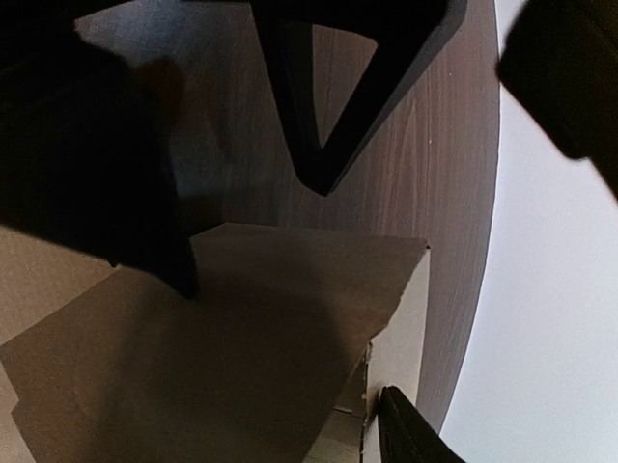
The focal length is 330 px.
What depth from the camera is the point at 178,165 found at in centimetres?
13.9

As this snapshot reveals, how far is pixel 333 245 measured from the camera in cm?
12.9

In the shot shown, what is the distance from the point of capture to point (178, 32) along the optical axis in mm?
124

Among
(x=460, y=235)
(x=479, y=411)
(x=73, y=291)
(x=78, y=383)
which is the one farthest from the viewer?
(x=479, y=411)

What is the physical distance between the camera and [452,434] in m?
0.531

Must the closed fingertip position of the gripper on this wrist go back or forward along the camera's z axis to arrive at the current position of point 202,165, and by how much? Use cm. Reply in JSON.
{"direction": "forward", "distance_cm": 5.5}

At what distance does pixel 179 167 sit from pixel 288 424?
0.388 ft

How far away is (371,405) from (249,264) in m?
0.068

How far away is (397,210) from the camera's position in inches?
10.53

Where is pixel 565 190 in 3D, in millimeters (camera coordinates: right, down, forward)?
(387, -60, 398)

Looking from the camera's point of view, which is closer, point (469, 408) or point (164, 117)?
point (164, 117)

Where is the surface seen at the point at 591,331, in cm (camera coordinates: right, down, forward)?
(43.5, 15.9, 36.6)

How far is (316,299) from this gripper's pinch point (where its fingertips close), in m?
0.034

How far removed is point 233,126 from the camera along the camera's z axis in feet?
0.507

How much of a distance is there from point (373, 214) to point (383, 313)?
0.524 feet

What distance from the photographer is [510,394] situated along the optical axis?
18.04 inches

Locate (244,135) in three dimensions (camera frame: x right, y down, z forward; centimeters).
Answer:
(-3.5, -4.8, 16.0)

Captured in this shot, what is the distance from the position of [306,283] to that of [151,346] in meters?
0.056

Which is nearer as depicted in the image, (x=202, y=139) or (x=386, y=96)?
(x=386, y=96)

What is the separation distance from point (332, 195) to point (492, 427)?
577 millimetres

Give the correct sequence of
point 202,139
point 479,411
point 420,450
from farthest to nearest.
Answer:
point 479,411, point 202,139, point 420,450

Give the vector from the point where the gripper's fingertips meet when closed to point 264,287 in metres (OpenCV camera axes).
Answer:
(-0.019, -0.035, 0.018)

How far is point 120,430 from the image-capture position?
0.065m

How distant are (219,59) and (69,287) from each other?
126mm

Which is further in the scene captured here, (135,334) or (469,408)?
(469,408)

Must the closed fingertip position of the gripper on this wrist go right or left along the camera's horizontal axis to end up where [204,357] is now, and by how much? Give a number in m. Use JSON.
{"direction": "left", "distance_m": 0.033}

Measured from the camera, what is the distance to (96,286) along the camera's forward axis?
0.394ft
